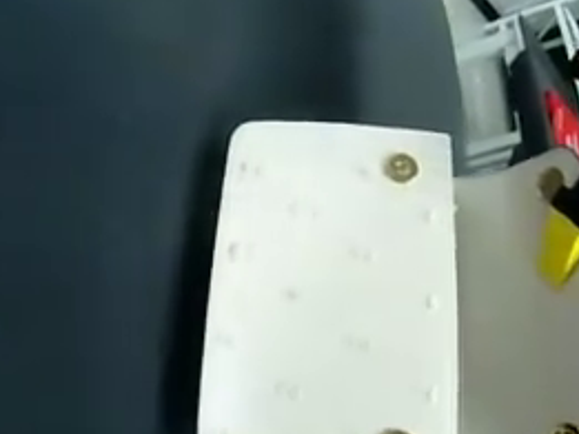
Work out how far pixel (571, 36) is from the camera's viewpoint.
(A) 551 centimetres
(B) 281 centimetres
B
Can you tell how far pixel (442, 266) is from the camera?
(A) 33 centimetres
(B) 23 centimetres
(C) 46 centimetres
B
Where along the depth axis is pixel (522, 133), counting from the camera?
(A) 30 centimetres
(B) 194 centimetres
(C) 56 centimetres
(D) 104 centimetres
D
Which is nearer to the camera, would you say: pixel (258, 83) or pixel (544, 324)?
(A) pixel (258, 83)
(B) pixel (544, 324)
B
Given pixel (107, 16) and pixel (564, 419), return the one farther from the camera.
(A) pixel (107, 16)
(B) pixel (564, 419)
A
